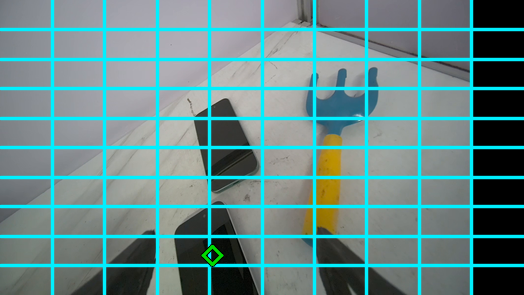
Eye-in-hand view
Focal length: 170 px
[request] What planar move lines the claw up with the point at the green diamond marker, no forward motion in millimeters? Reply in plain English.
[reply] 22 millimetres to the left and 82 millimetres down, roughly.
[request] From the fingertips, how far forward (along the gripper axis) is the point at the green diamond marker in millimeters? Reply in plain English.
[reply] Roughly 41 millimetres ahead of the tips.
